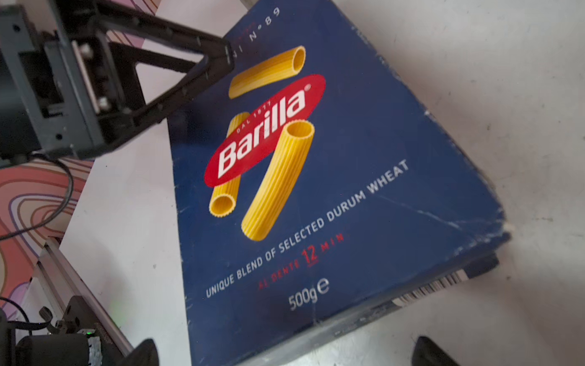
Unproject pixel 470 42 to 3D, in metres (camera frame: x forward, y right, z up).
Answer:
(0.180, 0.108, 0.080)

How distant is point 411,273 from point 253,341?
0.068m

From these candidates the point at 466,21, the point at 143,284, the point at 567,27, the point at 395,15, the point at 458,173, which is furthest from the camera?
the point at 143,284

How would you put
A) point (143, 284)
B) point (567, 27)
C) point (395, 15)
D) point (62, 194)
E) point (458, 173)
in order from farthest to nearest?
point (62, 194), point (143, 284), point (395, 15), point (567, 27), point (458, 173)

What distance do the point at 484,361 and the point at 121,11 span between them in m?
0.223

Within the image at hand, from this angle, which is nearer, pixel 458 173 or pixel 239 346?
pixel 458 173

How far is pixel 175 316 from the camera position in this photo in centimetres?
24.8

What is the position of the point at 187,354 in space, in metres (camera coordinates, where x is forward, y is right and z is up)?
(0.227, -0.088, -0.134)

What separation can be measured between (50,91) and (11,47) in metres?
0.021

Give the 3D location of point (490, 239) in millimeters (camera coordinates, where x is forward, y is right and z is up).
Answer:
(84, 58, -16)

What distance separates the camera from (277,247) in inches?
4.87

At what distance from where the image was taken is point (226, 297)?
0.129m

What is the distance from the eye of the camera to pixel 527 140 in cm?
14.9

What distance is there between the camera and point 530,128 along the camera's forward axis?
0.491ft

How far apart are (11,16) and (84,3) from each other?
0.035 m

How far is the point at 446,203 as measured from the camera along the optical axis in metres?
0.093

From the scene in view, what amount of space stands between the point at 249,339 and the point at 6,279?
58.8 cm

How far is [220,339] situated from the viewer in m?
0.122

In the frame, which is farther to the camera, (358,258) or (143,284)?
(143,284)

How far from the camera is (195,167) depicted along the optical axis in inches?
7.09

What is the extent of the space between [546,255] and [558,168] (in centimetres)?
3.9

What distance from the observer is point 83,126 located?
4.86 inches

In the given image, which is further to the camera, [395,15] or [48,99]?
[395,15]
